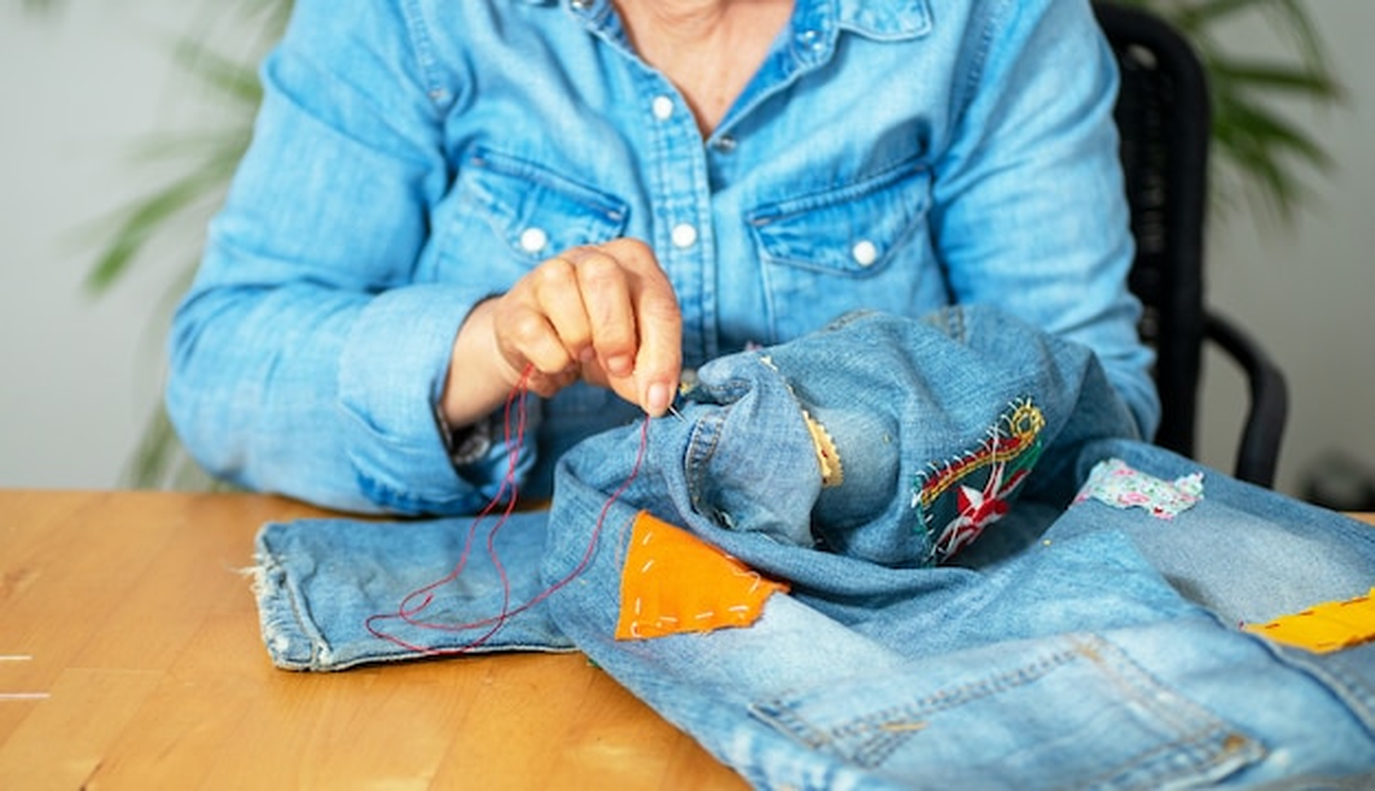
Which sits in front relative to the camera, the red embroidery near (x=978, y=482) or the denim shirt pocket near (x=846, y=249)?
The red embroidery
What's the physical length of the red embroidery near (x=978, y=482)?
9.3cm
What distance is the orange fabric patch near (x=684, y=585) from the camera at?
122.7cm
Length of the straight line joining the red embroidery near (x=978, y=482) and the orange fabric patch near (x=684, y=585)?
17.4cm
